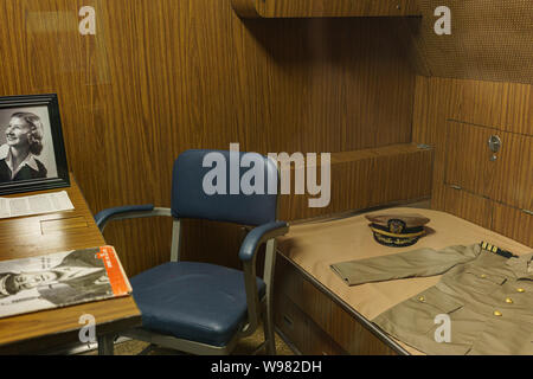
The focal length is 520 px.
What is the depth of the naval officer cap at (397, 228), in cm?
261.9
